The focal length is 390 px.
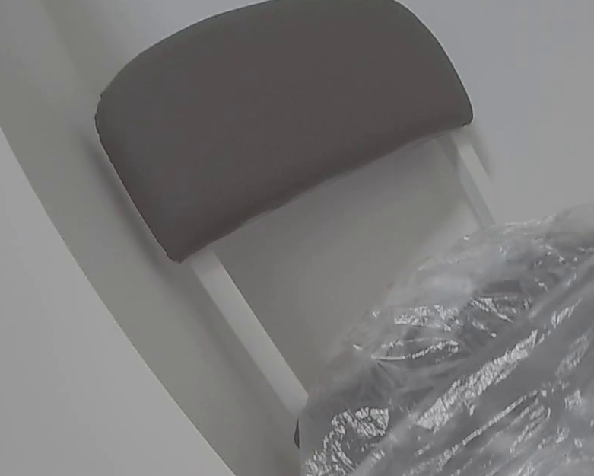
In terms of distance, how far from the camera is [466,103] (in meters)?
0.45

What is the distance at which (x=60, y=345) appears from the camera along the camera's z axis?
0.21 meters

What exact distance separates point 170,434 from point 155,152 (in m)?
0.23

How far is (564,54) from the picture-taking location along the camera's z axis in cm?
52.6

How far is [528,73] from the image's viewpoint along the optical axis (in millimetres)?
521

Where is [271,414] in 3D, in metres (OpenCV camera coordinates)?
(-0.028, 0.165, 0.350)

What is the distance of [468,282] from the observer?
290mm

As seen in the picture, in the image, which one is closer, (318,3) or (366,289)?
(318,3)

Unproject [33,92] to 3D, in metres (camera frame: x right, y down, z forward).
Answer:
(-0.198, -0.120, 0.280)

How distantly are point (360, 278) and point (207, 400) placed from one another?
0.29m

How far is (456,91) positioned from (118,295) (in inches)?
16.37

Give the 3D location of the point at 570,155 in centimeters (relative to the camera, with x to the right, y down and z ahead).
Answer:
(40.4, -15.1, 53.0)

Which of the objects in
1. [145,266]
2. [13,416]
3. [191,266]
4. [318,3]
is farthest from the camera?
[318,3]

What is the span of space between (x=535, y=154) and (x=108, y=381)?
1.936 ft

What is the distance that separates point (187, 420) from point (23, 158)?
7.17 inches

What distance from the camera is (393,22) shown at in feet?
1.46

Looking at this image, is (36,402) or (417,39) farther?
(417,39)

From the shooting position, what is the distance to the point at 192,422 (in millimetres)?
217

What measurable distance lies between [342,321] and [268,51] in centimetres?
31.9

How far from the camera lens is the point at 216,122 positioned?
1.164ft

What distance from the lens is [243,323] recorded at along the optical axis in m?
0.35

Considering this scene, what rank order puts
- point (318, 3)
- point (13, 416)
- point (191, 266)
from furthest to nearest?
point (318, 3)
point (191, 266)
point (13, 416)
